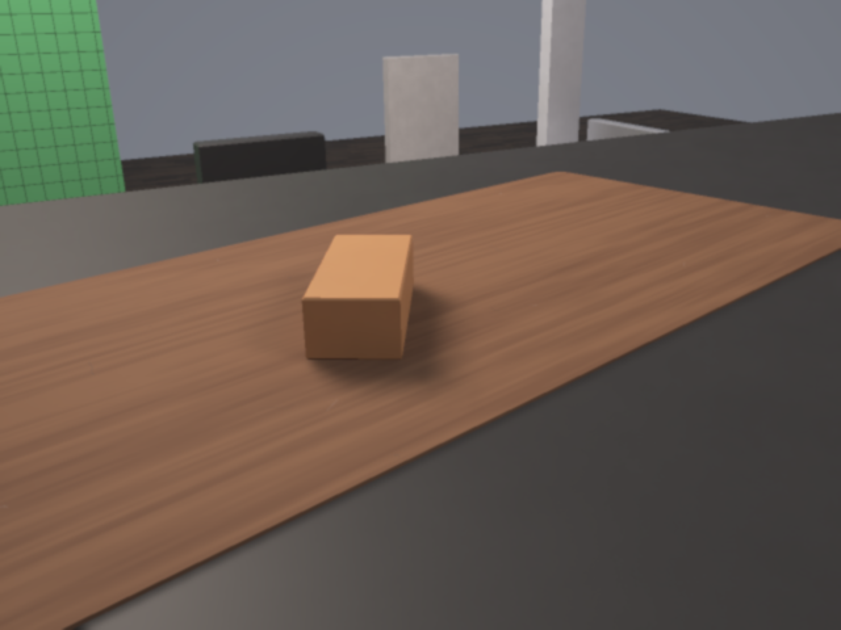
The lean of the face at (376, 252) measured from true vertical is 90°.
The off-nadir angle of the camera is 68°.
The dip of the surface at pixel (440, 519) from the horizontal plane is 0°.
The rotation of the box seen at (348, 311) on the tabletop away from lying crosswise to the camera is 87°.
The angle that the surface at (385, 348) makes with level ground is 90°.
